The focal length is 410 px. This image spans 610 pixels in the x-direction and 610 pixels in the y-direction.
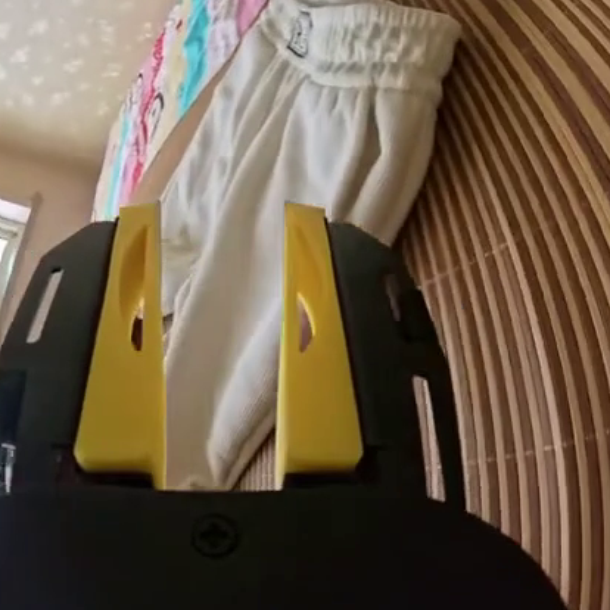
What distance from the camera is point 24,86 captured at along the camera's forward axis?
4.675 ft

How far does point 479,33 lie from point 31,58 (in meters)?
1.887

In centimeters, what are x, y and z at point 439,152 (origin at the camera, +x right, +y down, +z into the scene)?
(8.1, -8.4, 22.5)

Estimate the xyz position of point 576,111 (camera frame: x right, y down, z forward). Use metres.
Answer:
(0.131, -0.080, 0.159)

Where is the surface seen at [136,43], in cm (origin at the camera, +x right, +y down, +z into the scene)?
(-65.4, -104.0, 133.5)

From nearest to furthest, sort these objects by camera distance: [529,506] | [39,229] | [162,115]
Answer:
[529,506]
[162,115]
[39,229]

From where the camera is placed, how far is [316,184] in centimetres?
26.8

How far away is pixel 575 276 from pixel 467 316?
0.055 metres

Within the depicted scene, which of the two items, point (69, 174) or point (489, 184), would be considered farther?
point (69, 174)

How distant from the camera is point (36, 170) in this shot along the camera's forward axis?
1.864 m

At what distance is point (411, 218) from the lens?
0.775 ft

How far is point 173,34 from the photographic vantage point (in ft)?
3.499

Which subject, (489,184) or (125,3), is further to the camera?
(125,3)

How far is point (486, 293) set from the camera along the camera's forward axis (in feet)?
0.630

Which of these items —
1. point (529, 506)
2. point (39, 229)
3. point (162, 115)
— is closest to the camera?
point (529, 506)

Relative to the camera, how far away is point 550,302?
16.6 centimetres

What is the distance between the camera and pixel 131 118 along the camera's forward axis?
1.330m

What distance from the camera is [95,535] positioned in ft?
0.155

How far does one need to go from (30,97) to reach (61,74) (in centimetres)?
25.4

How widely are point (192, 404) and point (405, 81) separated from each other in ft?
0.941

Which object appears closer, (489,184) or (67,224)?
(489,184)

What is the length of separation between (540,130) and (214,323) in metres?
0.272

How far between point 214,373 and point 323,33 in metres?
0.273
